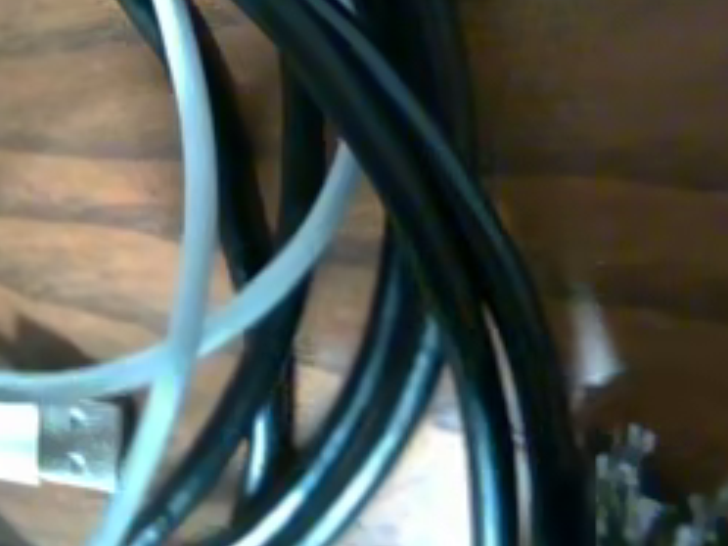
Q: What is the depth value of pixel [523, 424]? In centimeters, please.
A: About 9.5 centimeters
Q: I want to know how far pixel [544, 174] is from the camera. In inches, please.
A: About 3.9 inches
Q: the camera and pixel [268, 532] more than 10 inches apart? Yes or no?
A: No
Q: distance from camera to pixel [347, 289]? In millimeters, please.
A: About 112 millimeters
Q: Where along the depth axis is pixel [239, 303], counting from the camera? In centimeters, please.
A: About 10.6 centimeters
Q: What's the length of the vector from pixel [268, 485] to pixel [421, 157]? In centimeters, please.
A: About 4.8 centimeters
